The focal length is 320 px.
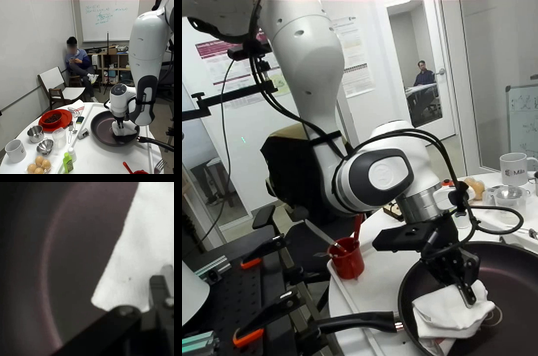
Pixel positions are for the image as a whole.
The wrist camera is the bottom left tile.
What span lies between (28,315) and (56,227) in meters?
0.081

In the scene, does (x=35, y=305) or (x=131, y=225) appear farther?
(x=35, y=305)

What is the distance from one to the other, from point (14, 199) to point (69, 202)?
40mm

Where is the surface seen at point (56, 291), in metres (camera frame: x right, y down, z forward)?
(-0.025, 0.019, 0.278)

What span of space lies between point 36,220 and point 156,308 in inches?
6.47

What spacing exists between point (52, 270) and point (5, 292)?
0.042m

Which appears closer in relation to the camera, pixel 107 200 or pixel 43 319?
pixel 107 200

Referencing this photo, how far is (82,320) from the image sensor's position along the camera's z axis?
27.3cm

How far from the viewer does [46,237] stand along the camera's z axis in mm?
267

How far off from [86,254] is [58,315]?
6.3 centimetres

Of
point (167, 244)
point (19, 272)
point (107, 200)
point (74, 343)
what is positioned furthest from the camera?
point (19, 272)

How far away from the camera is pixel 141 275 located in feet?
0.547

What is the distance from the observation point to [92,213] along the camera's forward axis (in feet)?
0.800

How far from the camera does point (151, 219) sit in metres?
0.158

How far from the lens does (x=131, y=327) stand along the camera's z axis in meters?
0.113

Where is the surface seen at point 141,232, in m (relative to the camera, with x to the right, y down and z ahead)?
(0.028, -0.019, 0.164)

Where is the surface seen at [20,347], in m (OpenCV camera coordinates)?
(-0.055, 0.066, 0.281)

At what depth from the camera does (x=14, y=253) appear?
27.0 cm

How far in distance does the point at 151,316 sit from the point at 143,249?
0.164ft

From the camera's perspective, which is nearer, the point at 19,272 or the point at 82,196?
the point at 82,196

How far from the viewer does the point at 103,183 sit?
0.233 m

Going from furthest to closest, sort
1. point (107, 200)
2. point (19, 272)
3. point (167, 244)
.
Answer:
1. point (19, 272)
2. point (107, 200)
3. point (167, 244)

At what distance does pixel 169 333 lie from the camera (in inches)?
3.88
